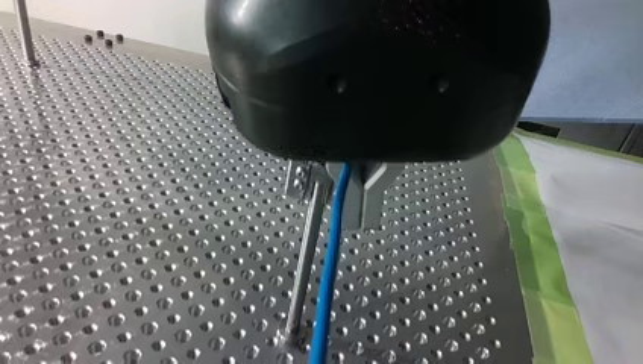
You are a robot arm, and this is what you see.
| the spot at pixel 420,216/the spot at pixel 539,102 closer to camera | the spot at pixel 420,216 |
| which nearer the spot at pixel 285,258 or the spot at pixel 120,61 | the spot at pixel 285,258 |
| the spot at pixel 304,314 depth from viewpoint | 29.3 centimetres |
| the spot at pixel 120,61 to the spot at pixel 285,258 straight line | 41.4 centimetres |
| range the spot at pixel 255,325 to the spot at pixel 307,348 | 3.5 centimetres |
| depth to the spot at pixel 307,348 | 27.2 centimetres |
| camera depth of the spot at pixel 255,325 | 28.3 centimetres |
